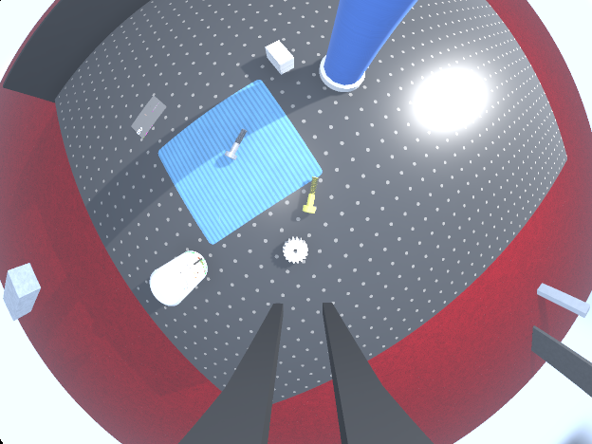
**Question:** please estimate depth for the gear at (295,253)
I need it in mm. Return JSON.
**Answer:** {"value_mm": 415}

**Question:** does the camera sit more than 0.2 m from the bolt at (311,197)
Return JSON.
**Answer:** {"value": true}

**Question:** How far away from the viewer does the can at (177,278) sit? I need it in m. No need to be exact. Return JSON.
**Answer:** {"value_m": 0.32}

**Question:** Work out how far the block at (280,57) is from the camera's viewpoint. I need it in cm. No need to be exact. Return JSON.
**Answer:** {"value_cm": 35}

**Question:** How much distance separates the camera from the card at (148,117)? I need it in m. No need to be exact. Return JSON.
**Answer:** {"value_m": 0.39}

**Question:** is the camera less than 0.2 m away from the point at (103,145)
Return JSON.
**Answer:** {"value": false}

